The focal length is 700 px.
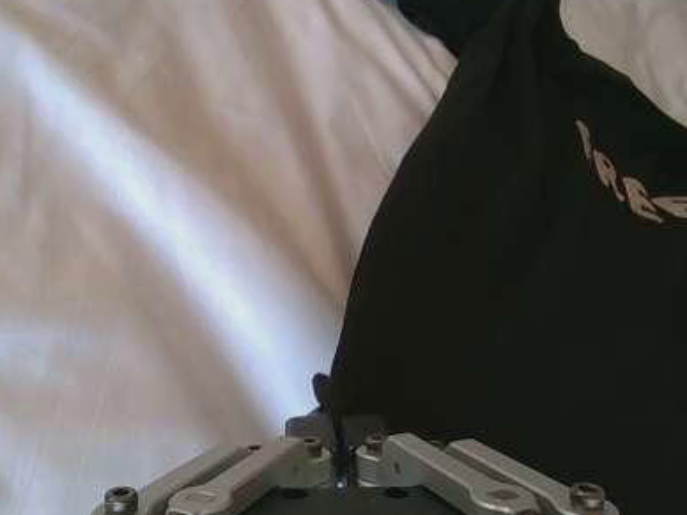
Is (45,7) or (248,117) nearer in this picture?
(45,7)

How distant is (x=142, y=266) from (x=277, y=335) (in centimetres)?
6.2

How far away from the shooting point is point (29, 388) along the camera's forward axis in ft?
0.73

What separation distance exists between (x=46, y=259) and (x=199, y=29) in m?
0.18

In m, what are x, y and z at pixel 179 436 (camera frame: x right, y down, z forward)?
(-0.059, 0.064, 0.245)

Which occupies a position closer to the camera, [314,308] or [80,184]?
[80,184]

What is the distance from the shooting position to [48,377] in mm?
229

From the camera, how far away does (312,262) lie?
33.2cm

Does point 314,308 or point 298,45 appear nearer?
point 314,308

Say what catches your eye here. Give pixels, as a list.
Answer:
- shirt (608, 314)

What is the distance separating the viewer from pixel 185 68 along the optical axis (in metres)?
0.35

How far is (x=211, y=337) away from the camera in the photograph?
274 mm

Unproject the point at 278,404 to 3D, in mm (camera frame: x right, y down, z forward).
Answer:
(-26, 59, 277)

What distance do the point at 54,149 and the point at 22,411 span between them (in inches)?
4.43

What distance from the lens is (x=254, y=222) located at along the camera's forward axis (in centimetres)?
31.9

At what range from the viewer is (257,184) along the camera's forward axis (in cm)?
34.0

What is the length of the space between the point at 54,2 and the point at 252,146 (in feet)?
0.38

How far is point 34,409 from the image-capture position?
0.22 metres
